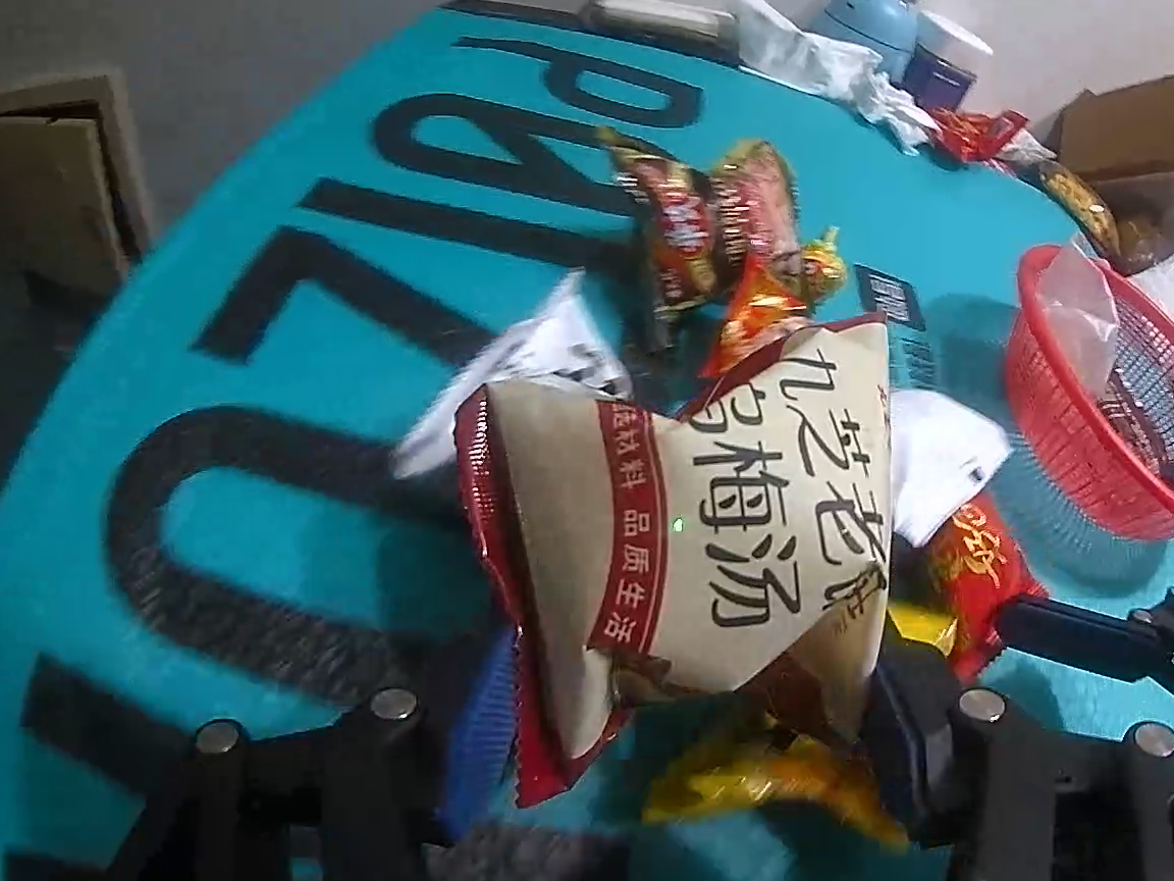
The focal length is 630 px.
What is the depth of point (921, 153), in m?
0.44
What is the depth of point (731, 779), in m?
0.13
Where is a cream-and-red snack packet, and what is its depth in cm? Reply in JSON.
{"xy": [709, 549], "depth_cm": 8.5}
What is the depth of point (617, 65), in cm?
37.9
